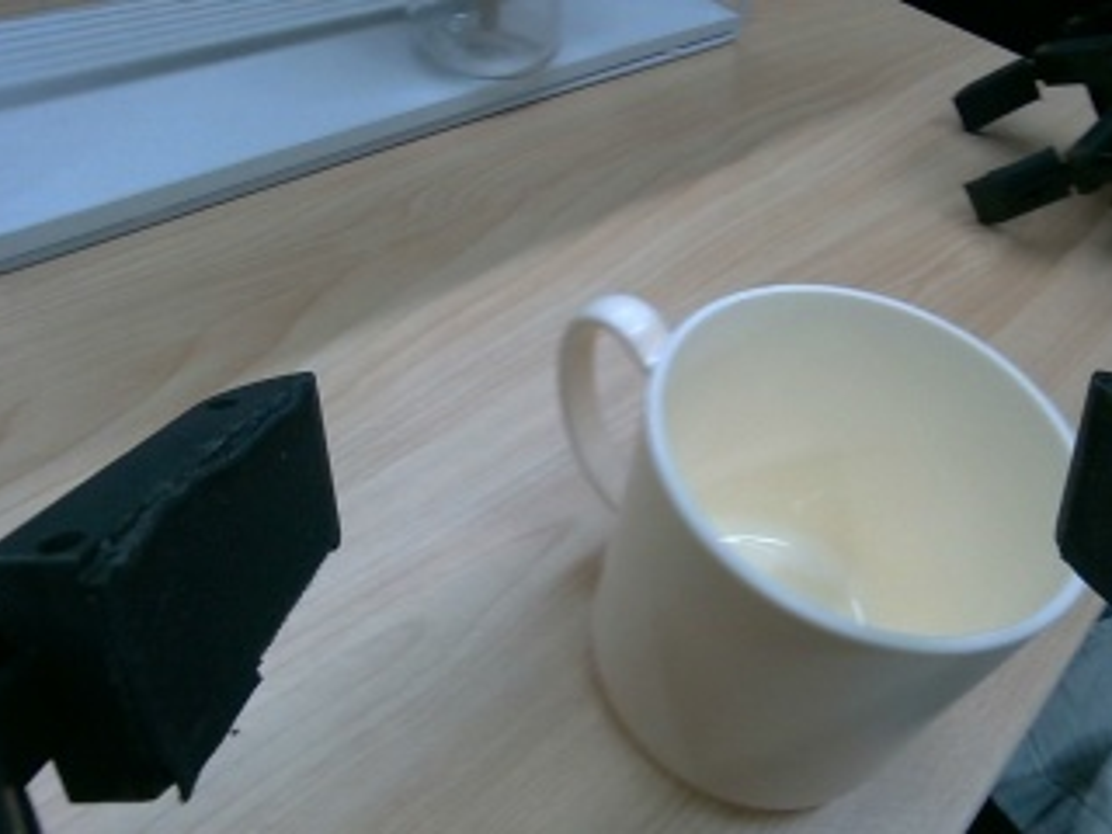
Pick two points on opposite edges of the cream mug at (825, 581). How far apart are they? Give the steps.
True size ~ 10.5 cm
Endpoints: (806, 287), (840, 789)
Size in the image = sqrt((840 - 806)**2 + (789 - 287)**2) = 503 px
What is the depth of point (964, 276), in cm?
32.9
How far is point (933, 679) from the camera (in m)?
0.117
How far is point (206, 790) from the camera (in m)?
0.158
